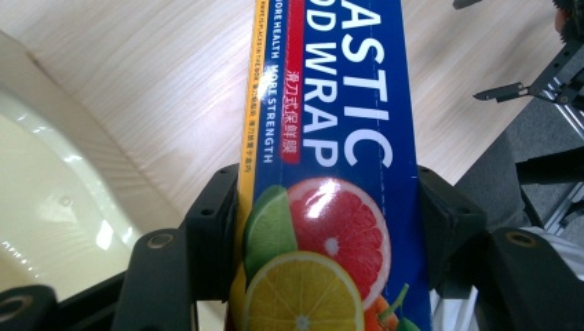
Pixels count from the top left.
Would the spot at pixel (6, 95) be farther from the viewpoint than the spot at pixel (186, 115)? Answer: no
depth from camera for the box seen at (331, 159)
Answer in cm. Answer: 9 cm
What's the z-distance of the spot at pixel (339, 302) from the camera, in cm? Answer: 7 cm
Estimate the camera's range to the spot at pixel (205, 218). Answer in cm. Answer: 7 cm
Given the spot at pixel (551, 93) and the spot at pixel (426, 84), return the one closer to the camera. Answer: the spot at pixel (551, 93)
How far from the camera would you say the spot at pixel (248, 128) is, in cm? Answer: 9 cm
